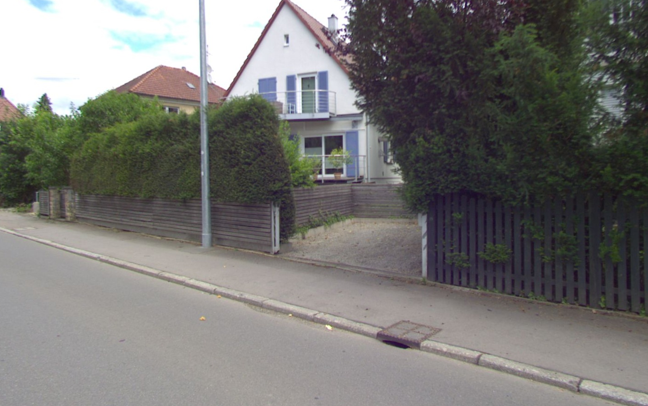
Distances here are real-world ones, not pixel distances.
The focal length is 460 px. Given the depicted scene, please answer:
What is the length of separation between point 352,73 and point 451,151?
1994 millimetres

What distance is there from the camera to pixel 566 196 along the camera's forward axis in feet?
19.2

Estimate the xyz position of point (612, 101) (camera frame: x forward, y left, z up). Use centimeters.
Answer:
(455, -284, 98)

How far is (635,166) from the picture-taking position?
4.79m

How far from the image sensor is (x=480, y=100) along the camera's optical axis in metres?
5.80

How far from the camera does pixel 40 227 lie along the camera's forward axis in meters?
14.9

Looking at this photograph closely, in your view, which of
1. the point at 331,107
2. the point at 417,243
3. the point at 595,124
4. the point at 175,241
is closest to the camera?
the point at 595,124

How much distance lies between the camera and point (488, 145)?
5798mm

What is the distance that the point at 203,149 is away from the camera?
994 cm

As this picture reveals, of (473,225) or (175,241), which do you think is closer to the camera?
(473,225)

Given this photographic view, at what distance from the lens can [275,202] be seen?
8969mm

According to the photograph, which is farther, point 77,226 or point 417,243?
point 77,226

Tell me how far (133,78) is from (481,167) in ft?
123

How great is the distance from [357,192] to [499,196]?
8549 millimetres

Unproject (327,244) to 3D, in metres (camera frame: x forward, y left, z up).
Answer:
(10.11, -0.06, -0.87)

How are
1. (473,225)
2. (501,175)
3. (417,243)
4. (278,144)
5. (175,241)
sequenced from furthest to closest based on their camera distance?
(175,241) > (417,243) > (278,144) > (473,225) > (501,175)

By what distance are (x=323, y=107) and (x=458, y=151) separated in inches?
644

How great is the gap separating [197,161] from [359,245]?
4.07m

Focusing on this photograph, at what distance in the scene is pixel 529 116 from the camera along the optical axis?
209 inches

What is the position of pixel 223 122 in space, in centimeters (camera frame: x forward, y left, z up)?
(963, 213, 165)

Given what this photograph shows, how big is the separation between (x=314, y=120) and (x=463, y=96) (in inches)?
642

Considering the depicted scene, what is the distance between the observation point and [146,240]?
452 inches

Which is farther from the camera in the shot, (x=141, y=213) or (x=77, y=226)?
(x=77, y=226)
